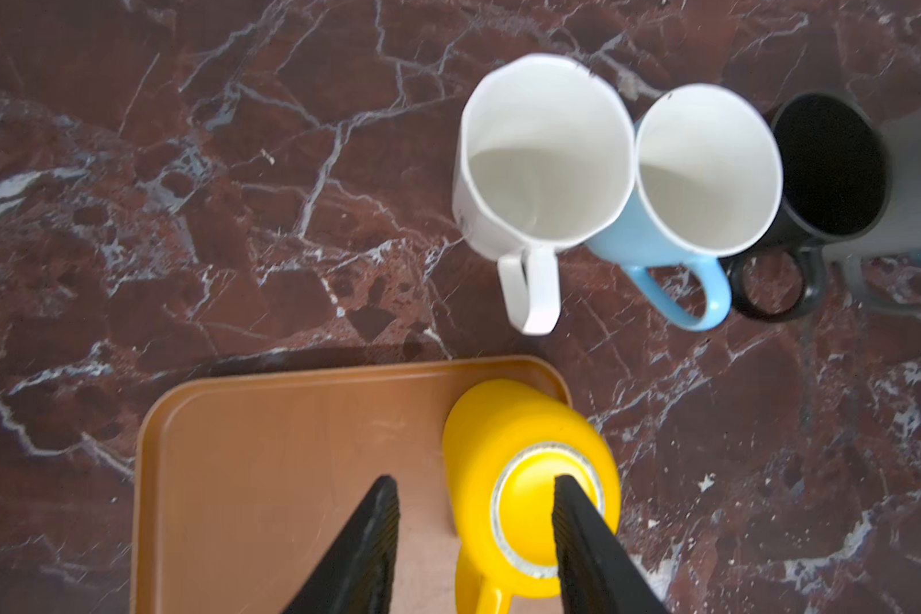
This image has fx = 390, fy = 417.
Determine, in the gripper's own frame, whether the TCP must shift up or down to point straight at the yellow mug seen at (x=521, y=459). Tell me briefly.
Move the gripper down.
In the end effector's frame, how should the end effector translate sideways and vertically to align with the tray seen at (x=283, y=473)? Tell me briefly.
Shift 0.120 m left and 0.126 m down.
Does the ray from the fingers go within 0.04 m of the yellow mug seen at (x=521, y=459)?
No
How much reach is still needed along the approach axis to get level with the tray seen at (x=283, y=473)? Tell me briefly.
About 0.107 m, forward only.
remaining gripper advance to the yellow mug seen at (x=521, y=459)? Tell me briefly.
It's 0.057 m.
